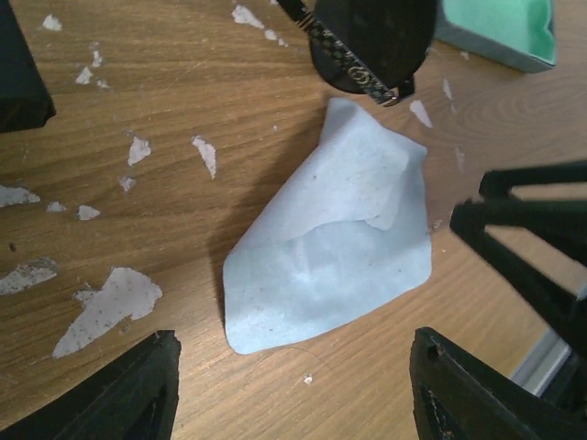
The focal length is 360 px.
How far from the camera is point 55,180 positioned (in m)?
0.104

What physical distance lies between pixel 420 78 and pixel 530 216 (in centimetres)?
10.7

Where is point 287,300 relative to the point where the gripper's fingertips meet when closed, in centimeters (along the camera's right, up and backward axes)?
(-0.3, 0.3, -5.1)

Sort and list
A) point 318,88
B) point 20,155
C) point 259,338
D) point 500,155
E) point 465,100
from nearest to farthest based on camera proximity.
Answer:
point 20,155, point 259,338, point 318,88, point 465,100, point 500,155

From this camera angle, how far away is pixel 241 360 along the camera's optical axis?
0.459ft

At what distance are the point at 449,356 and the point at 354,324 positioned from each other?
0.341 ft

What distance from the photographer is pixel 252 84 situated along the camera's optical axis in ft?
0.468

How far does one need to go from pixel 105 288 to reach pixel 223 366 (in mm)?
52

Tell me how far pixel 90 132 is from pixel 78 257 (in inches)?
1.50

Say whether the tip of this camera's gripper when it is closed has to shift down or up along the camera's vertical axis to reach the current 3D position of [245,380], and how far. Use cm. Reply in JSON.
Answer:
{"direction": "down", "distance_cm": 2.7}

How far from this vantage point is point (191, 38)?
0.128 metres

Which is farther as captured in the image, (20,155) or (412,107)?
(412,107)

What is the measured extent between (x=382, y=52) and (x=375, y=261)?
97 mm

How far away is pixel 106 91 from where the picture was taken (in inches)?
4.41

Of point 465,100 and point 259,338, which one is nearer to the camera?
point 259,338

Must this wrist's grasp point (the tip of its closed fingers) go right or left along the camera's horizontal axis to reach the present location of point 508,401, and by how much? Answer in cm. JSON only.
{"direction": "right", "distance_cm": 3.4}

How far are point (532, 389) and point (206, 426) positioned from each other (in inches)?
11.73

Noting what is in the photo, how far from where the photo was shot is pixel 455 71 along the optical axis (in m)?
0.230

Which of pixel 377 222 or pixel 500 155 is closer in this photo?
pixel 377 222

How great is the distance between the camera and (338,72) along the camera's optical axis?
15.5 cm

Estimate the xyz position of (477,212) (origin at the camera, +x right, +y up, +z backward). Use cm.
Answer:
(8.3, 0.5, -16.0)

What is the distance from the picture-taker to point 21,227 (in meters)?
0.099

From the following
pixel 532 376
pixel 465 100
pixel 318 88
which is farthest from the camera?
pixel 532 376

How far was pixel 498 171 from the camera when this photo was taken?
0.633ft

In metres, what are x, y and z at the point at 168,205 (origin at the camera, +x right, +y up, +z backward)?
(-0.043, 0.006, -0.123)

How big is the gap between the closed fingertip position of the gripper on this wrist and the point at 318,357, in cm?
7.3

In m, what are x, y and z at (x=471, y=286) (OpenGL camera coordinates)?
(0.122, -0.042, -0.242)
